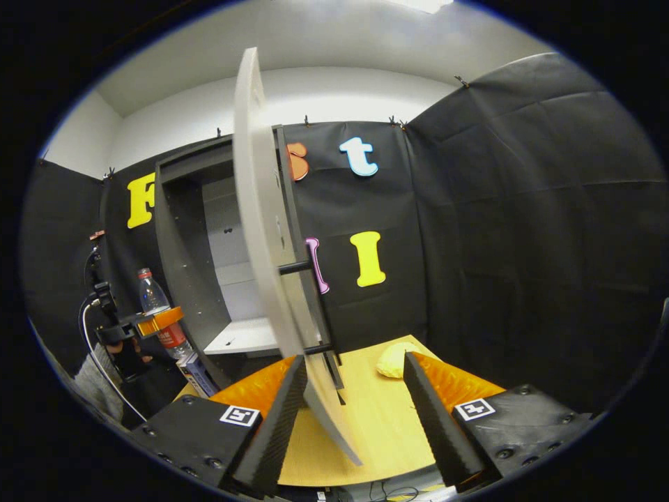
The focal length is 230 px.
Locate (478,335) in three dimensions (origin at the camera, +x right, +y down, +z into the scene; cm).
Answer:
(67.3, 44.9, 82.7)

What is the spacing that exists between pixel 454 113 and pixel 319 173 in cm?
72.6

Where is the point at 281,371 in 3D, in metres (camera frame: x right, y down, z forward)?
(-0.034, 0.083, 0.116)

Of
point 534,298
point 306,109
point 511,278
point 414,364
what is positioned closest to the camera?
point 414,364

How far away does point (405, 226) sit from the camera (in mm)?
1068

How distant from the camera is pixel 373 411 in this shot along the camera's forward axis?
47.5 centimetres

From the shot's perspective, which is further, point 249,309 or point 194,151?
point 249,309

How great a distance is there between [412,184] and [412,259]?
44.4 cm

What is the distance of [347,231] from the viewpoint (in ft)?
3.33

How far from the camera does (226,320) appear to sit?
2.262 feet

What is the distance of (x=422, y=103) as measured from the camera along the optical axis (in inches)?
43.57

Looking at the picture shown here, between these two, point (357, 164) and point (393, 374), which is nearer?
point (393, 374)

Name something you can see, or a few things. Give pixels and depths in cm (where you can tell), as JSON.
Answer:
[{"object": "wooden table", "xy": [382, 425], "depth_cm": 40.8}, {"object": "cabinet", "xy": [194, 244], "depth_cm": 61.1}, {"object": "cable", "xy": [90, 351]}, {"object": "bottle", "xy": [149, 293]}, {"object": "door", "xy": [260, 230]}]

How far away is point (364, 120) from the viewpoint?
1.03m

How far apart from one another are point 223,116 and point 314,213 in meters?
0.87

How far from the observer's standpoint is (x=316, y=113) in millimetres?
990

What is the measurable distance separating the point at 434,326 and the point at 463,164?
0.95 m

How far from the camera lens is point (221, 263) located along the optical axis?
2.355 feet
